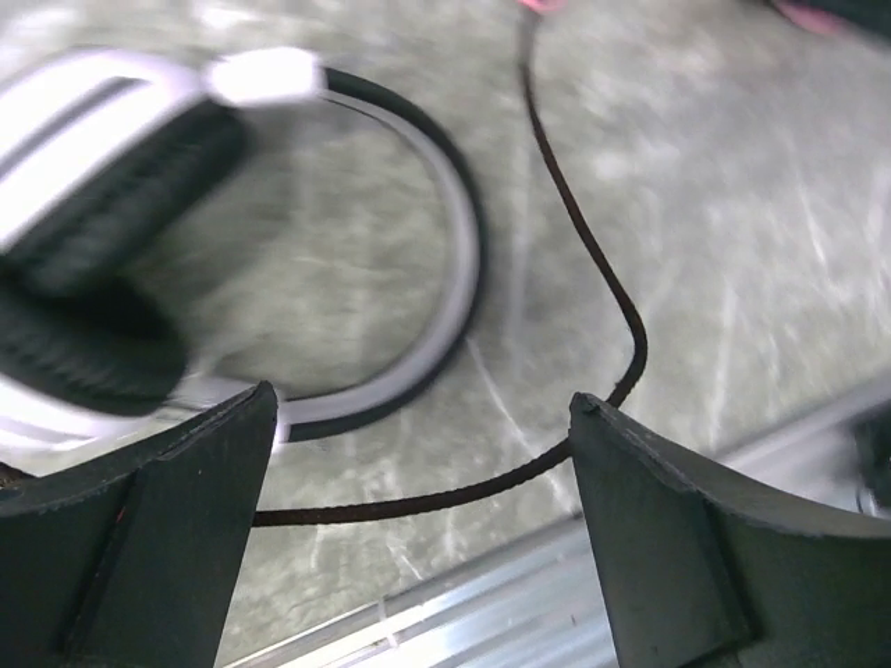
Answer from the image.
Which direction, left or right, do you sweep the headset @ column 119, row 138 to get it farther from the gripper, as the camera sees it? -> Left
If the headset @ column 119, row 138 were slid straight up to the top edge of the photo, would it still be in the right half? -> No
